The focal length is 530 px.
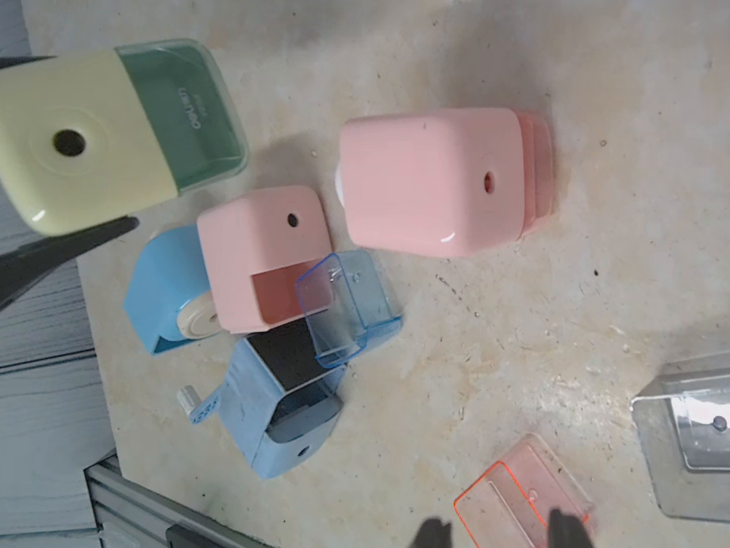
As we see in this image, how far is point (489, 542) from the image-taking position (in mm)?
325

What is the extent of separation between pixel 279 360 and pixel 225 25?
226mm

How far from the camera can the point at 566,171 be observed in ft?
0.77

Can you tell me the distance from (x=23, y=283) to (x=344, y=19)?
0.647 ft

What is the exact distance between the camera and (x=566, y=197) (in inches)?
9.34

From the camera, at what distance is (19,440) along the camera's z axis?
75.5cm

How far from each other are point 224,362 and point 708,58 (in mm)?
434

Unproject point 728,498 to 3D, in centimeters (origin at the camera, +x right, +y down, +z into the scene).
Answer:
(15.3, 9.0, 20.3)

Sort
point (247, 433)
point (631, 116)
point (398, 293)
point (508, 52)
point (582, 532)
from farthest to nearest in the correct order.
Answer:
point (247, 433) > point (398, 293) > point (508, 52) > point (631, 116) > point (582, 532)

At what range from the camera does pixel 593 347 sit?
0.24m

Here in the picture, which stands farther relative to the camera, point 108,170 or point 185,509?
point 185,509

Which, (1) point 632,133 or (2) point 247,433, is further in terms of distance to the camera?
(2) point 247,433

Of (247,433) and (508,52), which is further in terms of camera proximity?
(247,433)

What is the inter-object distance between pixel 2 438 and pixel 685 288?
0.78 metres

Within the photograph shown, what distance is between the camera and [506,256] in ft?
0.89

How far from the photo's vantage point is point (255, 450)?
1.260ft

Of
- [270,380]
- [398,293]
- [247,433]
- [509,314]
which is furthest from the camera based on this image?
[247,433]

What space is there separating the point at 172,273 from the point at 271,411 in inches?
4.90

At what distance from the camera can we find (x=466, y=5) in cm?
25.4

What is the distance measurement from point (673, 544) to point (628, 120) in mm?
188

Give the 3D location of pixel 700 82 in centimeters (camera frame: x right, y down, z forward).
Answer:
(13.2, -7.0, 18.2)

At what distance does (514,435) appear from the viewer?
293 mm

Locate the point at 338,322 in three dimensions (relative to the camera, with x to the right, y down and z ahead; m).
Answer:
(-0.012, 0.028, 0.348)
